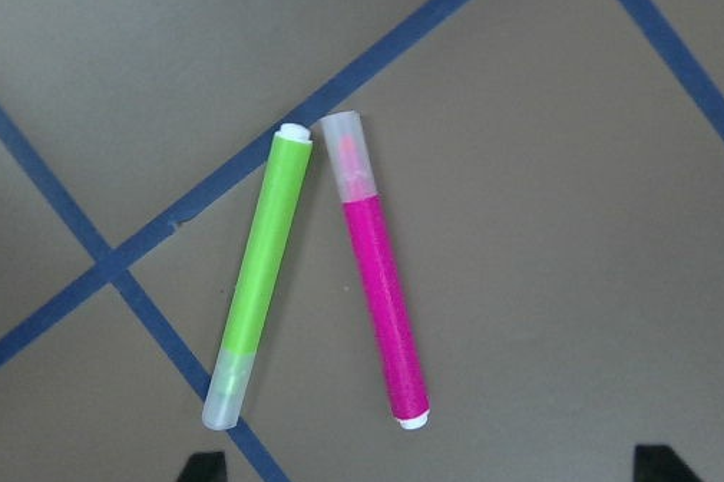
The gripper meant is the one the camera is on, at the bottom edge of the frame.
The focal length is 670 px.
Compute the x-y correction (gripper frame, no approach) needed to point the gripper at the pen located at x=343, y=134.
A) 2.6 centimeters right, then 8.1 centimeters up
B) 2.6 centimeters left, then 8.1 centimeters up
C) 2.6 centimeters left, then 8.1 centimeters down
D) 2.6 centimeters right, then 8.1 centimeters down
B) 2.6 centimeters left, then 8.1 centimeters up
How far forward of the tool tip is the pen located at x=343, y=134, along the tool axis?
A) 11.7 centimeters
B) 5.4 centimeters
A) 11.7 centimeters
